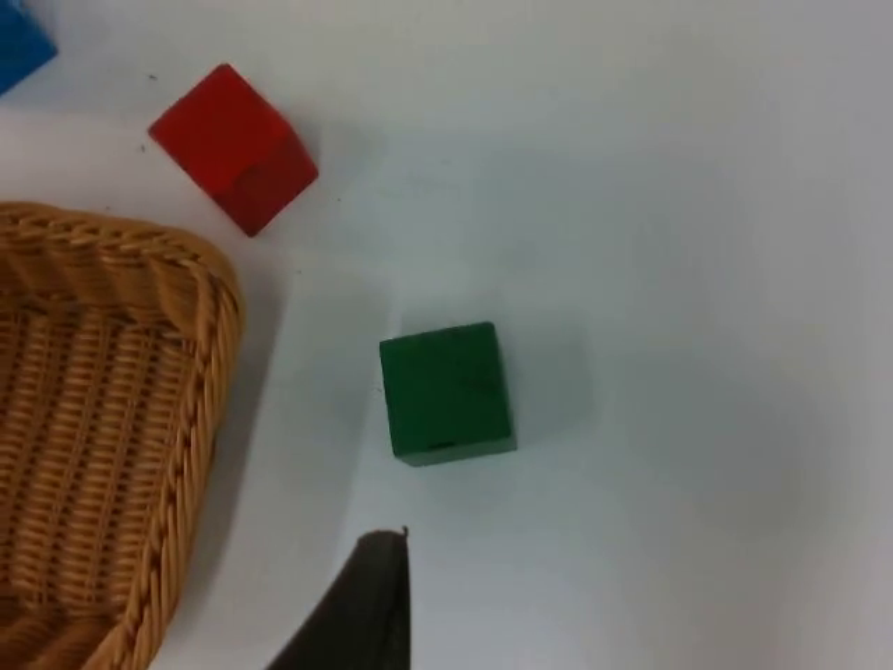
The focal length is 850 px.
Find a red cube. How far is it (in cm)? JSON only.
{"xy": [233, 147], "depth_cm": 37.7}
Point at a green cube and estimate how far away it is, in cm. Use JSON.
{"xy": [447, 392], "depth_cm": 34.2}
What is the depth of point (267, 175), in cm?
38.9
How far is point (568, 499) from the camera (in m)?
0.373
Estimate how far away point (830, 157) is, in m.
0.397
